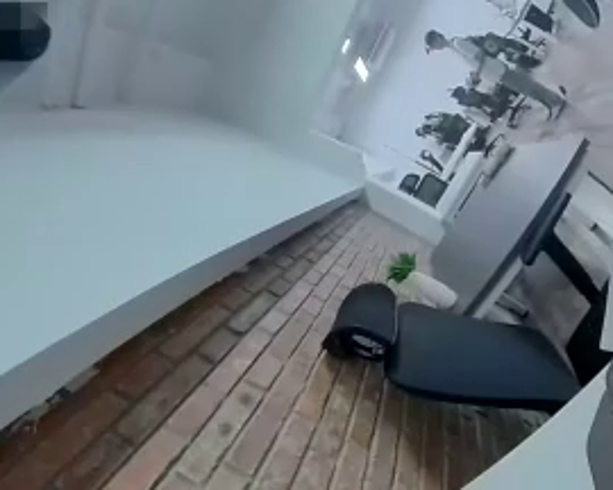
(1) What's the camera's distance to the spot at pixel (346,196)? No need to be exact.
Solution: approximately 225 cm
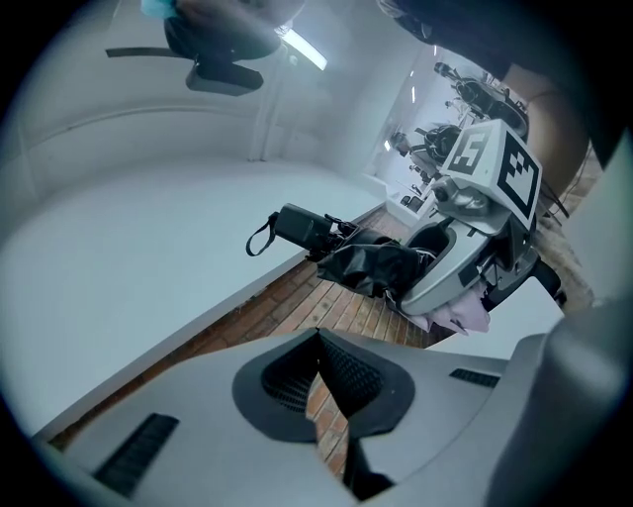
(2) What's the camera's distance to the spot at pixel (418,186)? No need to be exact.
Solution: approximately 354 cm
